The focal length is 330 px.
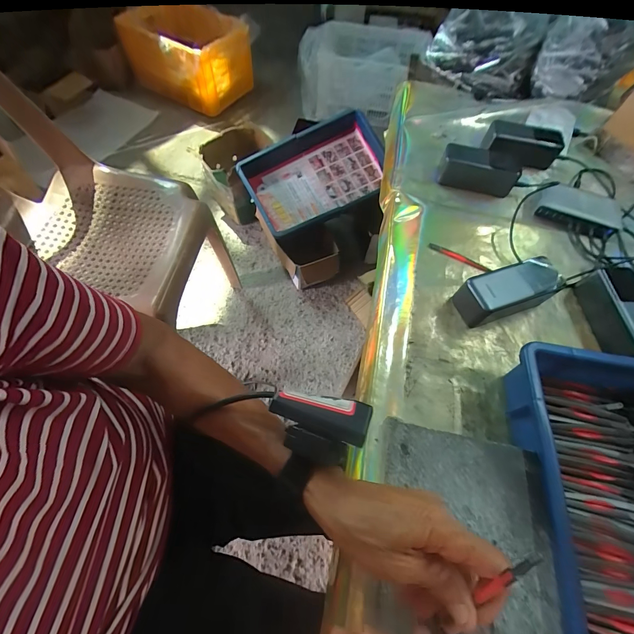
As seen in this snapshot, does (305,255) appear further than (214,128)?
No

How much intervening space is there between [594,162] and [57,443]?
3.049 ft

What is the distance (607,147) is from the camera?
62.2 centimetres

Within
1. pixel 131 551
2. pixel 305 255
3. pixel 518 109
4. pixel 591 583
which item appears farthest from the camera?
pixel 305 255

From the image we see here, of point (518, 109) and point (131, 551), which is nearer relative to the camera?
point (131, 551)

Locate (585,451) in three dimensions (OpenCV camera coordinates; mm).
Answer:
(290, 145, 352)

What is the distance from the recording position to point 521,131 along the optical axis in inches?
23.22

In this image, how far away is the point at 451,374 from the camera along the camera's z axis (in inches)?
16.29

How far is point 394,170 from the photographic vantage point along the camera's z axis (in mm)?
595

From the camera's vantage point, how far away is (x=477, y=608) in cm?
19.2

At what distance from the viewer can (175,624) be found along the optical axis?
1.255 ft

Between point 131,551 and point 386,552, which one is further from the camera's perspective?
point 131,551

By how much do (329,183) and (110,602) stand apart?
3.290 feet

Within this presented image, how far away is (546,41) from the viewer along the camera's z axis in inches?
25.21

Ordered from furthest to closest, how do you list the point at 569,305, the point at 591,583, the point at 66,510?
the point at 569,305 → the point at 591,583 → the point at 66,510

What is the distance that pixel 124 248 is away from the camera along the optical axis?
65.4 cm

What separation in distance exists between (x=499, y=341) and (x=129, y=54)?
5.334ft

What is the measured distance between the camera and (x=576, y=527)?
31.8cm

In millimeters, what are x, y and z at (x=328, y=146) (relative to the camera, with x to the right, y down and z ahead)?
(36, -525, 1004)

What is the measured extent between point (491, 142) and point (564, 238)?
8.79 inches

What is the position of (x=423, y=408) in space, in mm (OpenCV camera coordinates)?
(128, 110, 392)

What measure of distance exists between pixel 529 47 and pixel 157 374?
903mm

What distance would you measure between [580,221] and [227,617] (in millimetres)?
759
